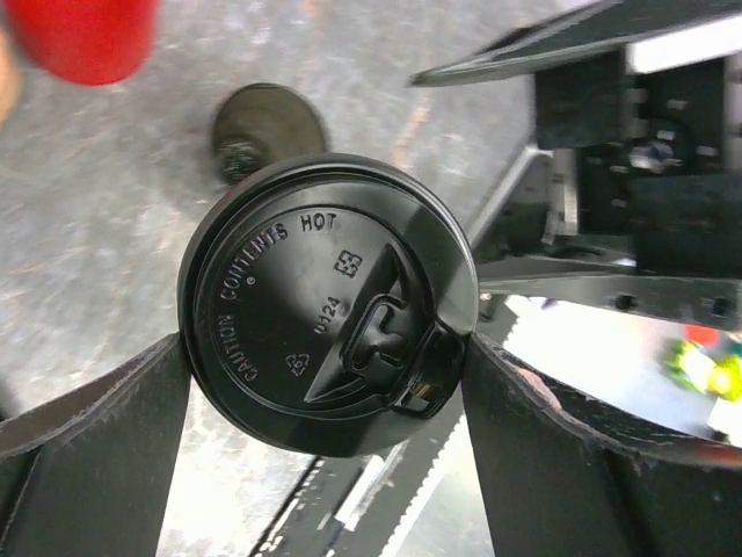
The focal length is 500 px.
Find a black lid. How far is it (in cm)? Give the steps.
Position in the image: (328, 279)
Opposite edges: (283, 447), (368, 159)
Span in the image = √((368 - 283)² + (447 - 159)²) = 300 px
Real span ≈ 8.0 cm
Distance from the camera = focal length · real span / span in the image = 500 · 8.0 / 300 = 13.3 cm
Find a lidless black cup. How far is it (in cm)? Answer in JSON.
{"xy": [270, 130], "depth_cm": 41.4}
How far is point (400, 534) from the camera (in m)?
0.50
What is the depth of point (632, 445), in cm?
7.0
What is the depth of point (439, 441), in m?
0.11
